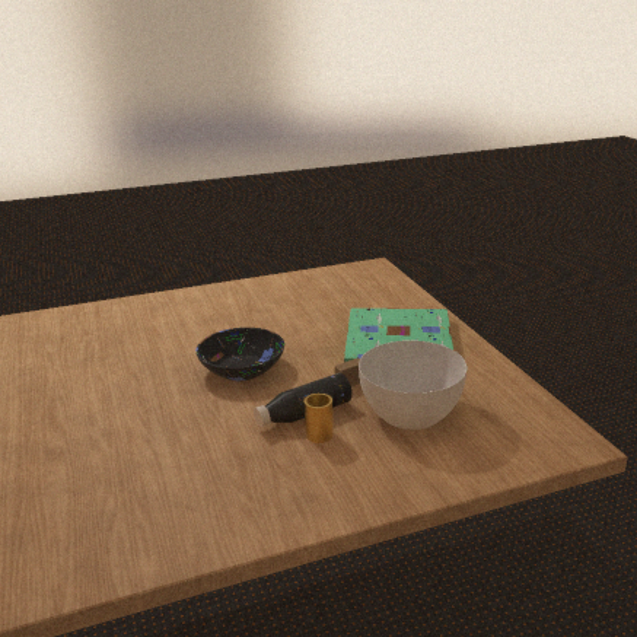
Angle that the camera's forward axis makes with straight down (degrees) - 65 deg
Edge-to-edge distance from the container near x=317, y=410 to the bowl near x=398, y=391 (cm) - 5.3 centimetres
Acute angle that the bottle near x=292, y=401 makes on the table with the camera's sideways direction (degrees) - 31 deg
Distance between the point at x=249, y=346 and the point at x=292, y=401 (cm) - 25.3 centimetres
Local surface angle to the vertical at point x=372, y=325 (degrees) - 90 deg
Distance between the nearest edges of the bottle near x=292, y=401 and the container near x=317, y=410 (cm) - 1.7 centimetres
